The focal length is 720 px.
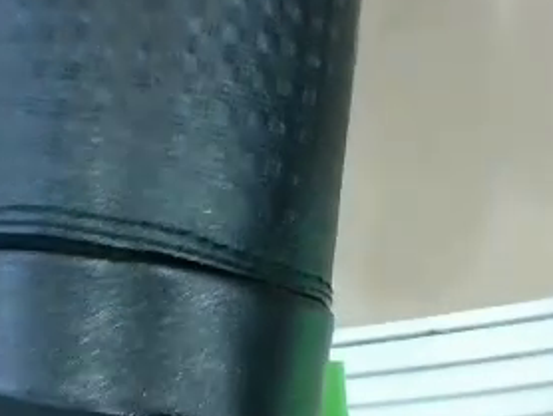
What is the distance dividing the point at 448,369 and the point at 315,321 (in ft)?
1.49

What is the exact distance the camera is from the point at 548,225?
324 millimetres

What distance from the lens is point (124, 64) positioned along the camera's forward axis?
0.299ft

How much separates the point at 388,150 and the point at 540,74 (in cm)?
7.8

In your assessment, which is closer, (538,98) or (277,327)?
(277,327)

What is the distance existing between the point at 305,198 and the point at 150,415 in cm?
3.8

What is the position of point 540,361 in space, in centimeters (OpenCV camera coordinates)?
(19.5, 11.4, 50.4)

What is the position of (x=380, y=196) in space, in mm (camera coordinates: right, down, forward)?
(50, -6, 340)

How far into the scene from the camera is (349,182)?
34.2 cm

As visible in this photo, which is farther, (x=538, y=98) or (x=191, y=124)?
(x=538, y=98)

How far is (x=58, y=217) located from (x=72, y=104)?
0.049 ft

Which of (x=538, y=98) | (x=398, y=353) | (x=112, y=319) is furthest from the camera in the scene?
(x=398, y=353)

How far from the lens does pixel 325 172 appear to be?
0.355 ft

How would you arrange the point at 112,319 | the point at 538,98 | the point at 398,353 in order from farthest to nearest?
the point at 398,353 → the point at 538,98 → the point at 112,319

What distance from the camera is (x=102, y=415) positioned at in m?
0.09

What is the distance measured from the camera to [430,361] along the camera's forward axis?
0.53m

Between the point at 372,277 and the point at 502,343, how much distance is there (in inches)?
7.80

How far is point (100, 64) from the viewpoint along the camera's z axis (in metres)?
0.09

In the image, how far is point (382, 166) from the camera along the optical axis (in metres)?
0.33

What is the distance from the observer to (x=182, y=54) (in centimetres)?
9.2

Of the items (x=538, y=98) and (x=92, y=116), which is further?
(x=538, y=98)

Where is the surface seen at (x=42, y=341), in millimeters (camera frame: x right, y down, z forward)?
(-29, 17, 86)

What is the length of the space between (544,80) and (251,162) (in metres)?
0.24
